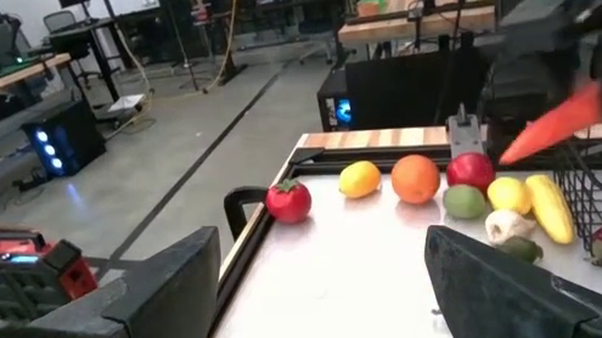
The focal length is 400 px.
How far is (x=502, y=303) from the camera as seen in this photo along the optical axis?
0.07 meters

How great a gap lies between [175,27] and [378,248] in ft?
15.76

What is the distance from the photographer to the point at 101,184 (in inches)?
113.29

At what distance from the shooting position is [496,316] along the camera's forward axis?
77 mm

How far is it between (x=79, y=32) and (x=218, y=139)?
5.529 feet

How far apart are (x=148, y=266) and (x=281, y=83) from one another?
13.858 ft

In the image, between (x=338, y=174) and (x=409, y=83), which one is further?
(x=409, y=83)

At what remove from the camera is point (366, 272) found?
51.1 cm

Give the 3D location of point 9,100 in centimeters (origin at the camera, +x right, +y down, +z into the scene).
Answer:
(-239.6, -56.4, 311.9)

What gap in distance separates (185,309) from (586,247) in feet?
1.79

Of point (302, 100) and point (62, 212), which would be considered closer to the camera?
point (62, 212)

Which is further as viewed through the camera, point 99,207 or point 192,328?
point 99,207

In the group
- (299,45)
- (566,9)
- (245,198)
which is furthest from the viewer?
(299,45)

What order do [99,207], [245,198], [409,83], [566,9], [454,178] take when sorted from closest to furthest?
1. [566,9]
2. [454,178]
3. [245,198]
4. [409,83]
5. [99,207]

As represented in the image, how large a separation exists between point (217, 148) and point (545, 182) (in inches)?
106.24

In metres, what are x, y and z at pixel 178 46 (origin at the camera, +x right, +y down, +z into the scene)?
(-1.575, -1.560, 4.993)

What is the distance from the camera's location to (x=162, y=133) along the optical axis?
3.57 meters

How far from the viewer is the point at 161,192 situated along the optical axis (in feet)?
8.51

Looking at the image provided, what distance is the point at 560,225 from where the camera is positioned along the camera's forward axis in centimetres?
49.0

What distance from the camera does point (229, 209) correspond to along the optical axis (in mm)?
685

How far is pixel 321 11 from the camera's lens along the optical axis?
180.84 inches

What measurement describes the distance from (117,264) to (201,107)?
7.536 feet

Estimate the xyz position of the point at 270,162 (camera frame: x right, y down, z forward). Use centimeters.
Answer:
(-21.0, -4.4, 267.2)
